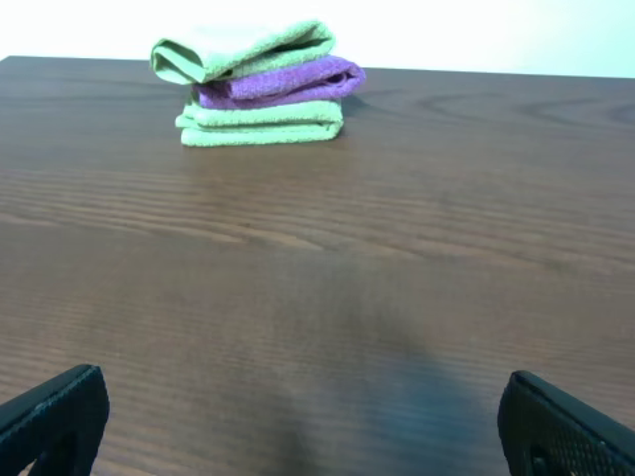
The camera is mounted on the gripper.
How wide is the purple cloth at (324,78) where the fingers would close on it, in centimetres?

Maybe 3.2 centimetres.

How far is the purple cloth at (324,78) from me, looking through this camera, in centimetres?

The depth is 41.3 centimetres.

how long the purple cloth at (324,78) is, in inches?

My estimate is 6.4 inches.

